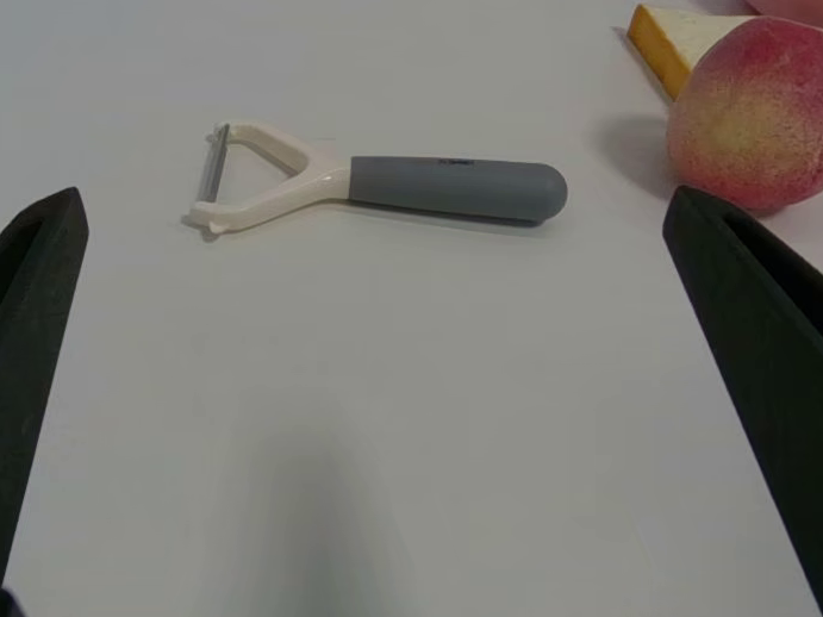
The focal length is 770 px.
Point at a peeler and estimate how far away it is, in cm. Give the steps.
Pixel: (510, 192)
Edge pixels: (203, 178), (554, 168)
Size in the image = √((554 − 203)² + (178 − 168)²) = 351 px
Actual size ≈ 13.7 cm
Distance from the camera = focal length × actual size ÷ size in the image = 770 × 13.7 ÷ 351 = 30.1 cm
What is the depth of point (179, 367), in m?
0.23
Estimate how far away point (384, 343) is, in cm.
24.8
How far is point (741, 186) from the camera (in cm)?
30.4
